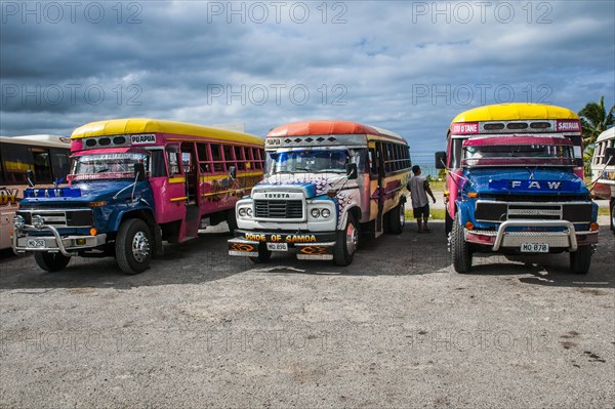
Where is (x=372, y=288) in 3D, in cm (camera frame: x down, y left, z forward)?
(122, -95, 730)

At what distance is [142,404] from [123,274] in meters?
5.48

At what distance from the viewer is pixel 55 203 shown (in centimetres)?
833

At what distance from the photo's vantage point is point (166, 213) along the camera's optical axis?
9922 mm

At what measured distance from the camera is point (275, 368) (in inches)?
176

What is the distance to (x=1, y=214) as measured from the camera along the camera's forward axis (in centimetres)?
1081

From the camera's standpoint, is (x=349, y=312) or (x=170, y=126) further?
(x=170, y=126)

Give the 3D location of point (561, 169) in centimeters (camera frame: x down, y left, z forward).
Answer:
(-58, -423, 836)

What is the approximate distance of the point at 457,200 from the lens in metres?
8.42

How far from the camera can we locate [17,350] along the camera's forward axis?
17.1 ft

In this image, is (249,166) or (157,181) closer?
(157,181)

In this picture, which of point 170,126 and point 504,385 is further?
point 170,126

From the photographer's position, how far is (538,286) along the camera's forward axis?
719cm

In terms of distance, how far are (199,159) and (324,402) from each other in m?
8.41

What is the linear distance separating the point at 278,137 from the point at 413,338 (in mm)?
5814

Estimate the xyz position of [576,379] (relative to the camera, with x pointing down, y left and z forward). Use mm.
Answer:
(1433, -2200, 4102)

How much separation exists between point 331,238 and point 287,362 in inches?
155

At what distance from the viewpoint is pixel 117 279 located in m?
8.54

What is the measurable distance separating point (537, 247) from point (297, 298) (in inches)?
136

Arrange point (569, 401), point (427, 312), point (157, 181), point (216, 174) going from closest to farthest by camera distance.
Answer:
point (569, 401)
point (427, 312)
point (157, 181)
point (216, 174)

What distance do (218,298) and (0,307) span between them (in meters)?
3.06

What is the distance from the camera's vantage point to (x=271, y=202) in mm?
8633

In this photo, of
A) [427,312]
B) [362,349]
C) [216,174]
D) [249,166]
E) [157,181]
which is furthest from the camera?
[249,166]
